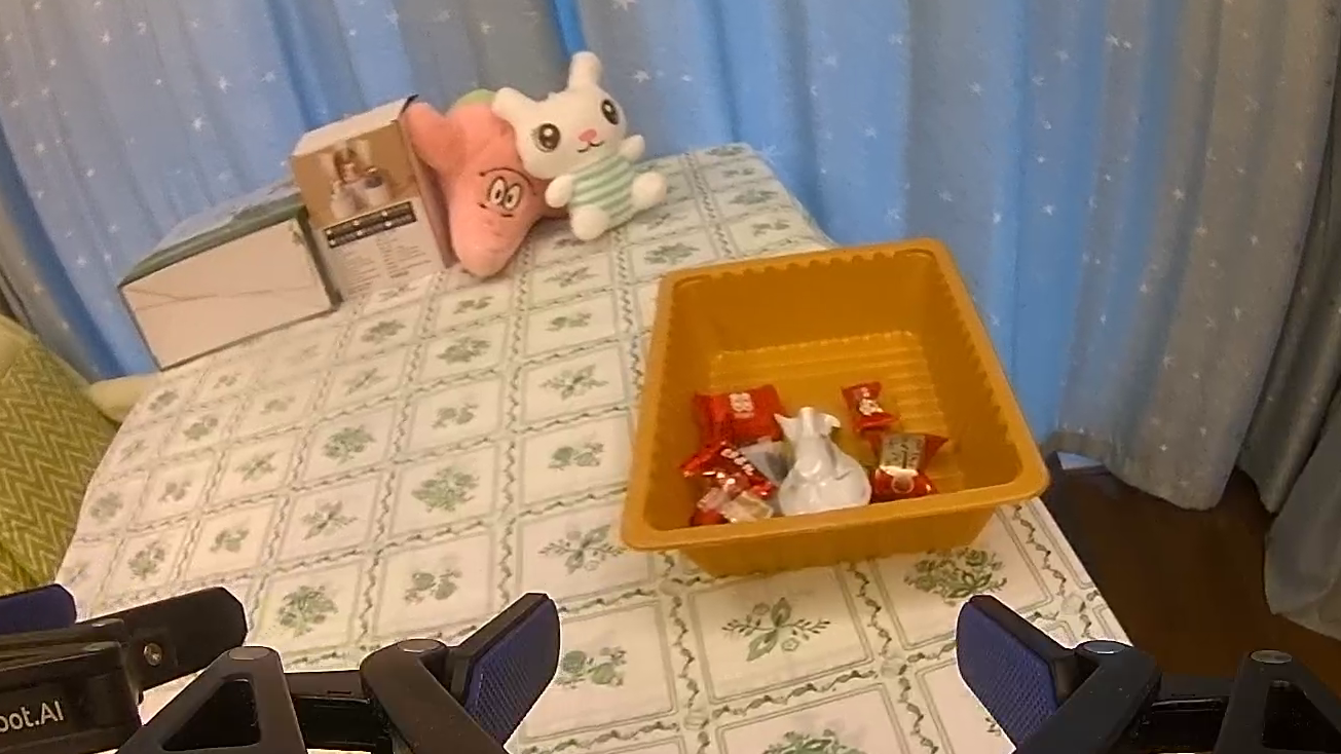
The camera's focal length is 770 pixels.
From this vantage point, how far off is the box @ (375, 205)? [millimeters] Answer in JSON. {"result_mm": 729}
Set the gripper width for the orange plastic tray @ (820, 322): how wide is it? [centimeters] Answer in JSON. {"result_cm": 21.3}
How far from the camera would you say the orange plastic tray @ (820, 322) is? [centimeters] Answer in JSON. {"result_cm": 57.8}
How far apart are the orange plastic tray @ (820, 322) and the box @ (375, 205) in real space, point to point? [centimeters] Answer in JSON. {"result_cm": 50.3}
